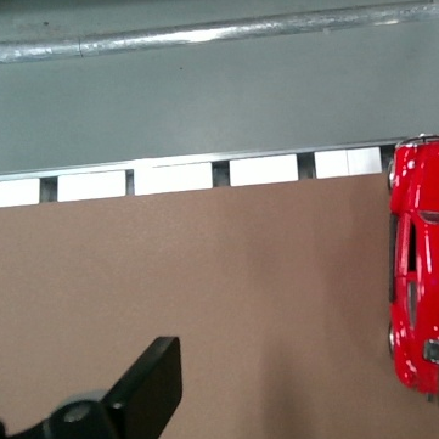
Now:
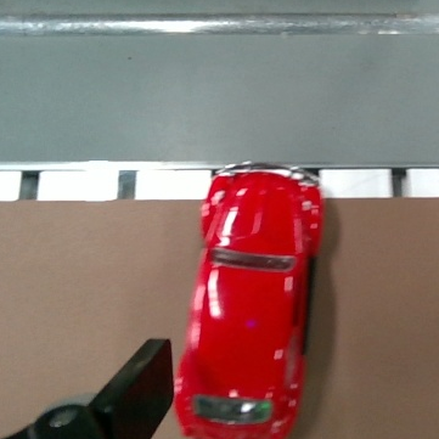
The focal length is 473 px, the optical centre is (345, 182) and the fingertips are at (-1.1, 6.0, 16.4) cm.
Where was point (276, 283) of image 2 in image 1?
out of view
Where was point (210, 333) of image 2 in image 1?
[432, 287]
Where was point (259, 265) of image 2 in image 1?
out of view
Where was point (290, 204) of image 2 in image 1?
out of view
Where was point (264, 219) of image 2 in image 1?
out of view
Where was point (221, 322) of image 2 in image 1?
out of view
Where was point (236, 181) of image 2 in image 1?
[422, 151]
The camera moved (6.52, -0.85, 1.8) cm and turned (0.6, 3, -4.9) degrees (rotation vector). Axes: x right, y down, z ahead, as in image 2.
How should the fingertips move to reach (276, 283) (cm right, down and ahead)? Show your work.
In image 1: out of view, so can't triangulate
Depth ≈ 16.3 cm
Right of the camera = (x − centre x) × depth ÷ focal length = (276 − 345) × 16.3 ÷ 473 = -2.4 cm
Down from the camera = (y − centre y) × depth ÷ focal length = (283 − 182) × 16.3 ÷ 473 = 3.5 cm
Offset = (right, down, depth) − fingertips = (-2.4, 3.5, 16.3) − (-1.1, 6.0, 16.4) = (-1.3, -2.5, -0.1) cm
Would closing now pinch that exact spot? no
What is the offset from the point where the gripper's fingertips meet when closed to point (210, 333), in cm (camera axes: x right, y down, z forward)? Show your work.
In image 1: (432, 287)
Lens distortion: small
Corrected for the turn = (432, 287) rotated by (-0.6, -3, 4.9) degrees = (397, 297)
Disparity in x = 397 − 210 = 187 px
Pixels from centre = 397 − 345 = 52 px
Depth = (focal length × move right − pixels from centre × move ahead) ÷ disparity = (473 × 6.52 − 52 × 1.8) ÷ 187 = (3083.96 − 93.6) ÷ 187 = 2990.36 ÷ 187 = 16.0 cm
Right of the camera = (x − centre x) × depth ÷ focal length = (210 − 345) × 16.0 ÷ 473 = -4.6 cm
Down from the camera = (y − centre y) × depth ÷ focal length = (333 − 182) × 16.0 ÷ 473 = 5.1 cm
Offset = (right, down, depth) − fingertips = (-4.6, 5.1, 16.0) − (-1.1, 6.0, 16.4) = (-3.5, -0.9, -0.4) cm
Would closing now pinch that exact spot? maybe
